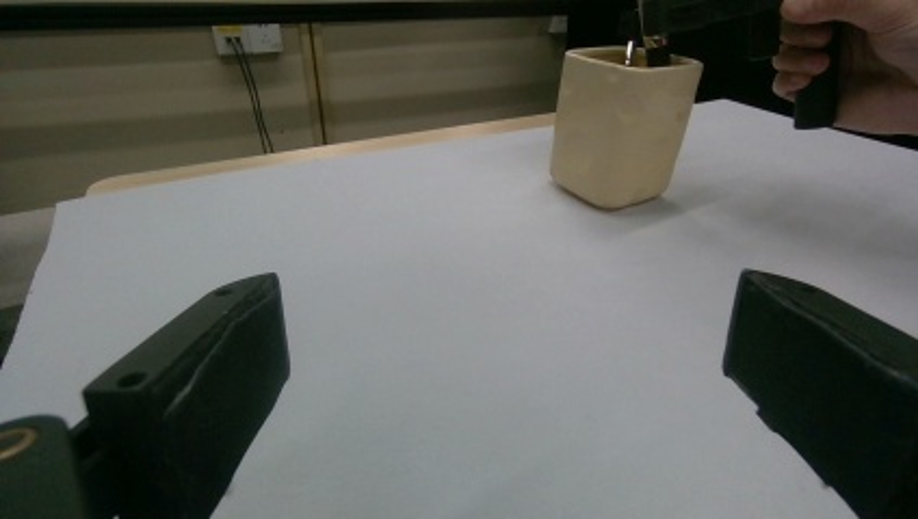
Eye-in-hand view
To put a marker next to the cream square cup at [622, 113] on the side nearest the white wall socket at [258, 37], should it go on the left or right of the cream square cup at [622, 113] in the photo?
left
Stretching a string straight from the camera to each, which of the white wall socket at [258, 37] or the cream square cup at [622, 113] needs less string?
the cream square cup
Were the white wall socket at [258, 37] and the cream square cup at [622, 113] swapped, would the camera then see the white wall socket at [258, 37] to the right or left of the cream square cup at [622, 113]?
right
